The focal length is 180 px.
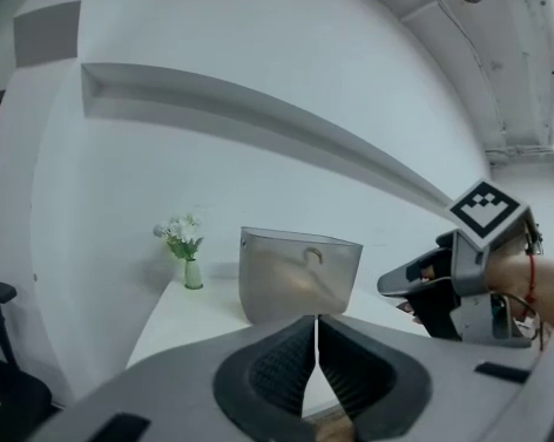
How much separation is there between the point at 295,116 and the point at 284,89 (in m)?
0.13

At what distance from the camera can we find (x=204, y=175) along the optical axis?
691 mm

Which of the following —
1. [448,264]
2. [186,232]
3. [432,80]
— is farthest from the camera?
[432,80]

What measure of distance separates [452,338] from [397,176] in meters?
1.29

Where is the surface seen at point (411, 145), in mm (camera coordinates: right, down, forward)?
(879, -524, 926)

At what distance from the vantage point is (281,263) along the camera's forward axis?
41.8cm

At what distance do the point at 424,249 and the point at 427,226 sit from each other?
22.4 cm

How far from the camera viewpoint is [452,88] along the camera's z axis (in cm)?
134.0

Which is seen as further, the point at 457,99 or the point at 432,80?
the point at 457,99

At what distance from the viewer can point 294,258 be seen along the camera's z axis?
424 mm

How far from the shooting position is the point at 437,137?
1100mm

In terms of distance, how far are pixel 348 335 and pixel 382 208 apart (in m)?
1.19

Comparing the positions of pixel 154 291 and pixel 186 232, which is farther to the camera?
pixel 154 291

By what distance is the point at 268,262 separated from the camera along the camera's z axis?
0.41 meters

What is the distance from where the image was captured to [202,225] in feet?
2.29

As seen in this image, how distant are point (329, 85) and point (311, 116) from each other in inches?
8.00

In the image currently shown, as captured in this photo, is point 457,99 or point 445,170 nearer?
point 445,170

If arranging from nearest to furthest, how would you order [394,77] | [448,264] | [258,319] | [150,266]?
[448,264] → [258,319] → [150,266] → [394,77]

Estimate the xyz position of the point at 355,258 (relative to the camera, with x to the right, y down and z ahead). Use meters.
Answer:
(0.230, 0.114, 0.486)

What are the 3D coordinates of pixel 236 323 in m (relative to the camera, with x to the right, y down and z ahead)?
(-0.114, 0.265, 0.430)

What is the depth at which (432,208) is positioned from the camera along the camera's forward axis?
1350 millimetres

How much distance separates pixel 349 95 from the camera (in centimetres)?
72.0

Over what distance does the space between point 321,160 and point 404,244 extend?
0.99m
